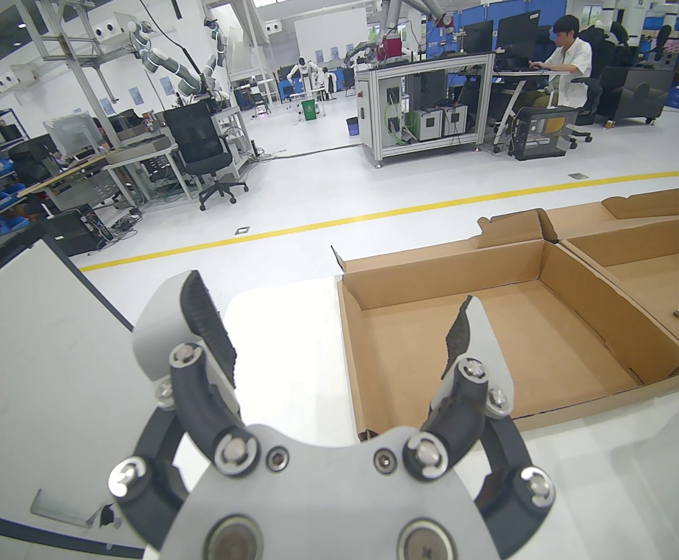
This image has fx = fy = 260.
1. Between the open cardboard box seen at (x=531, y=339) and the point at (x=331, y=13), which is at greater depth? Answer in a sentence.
Comparing the open cardboard box seen at (x=531, y=339) with the point at (x=331, y=13), the object at greater depth is the point at (x=331, y=13).
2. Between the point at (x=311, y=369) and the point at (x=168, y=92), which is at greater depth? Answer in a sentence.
Comparing the point at (x=311, y=369) with the point at (x=168, y=92), the object at greater depth is the point at (x=168, y=92).
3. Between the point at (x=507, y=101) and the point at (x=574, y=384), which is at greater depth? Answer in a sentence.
Comparing the point at (x=507, y=101) with the point at (x=574, y=384), the object at greater depth is the point at (x=507, y=101).
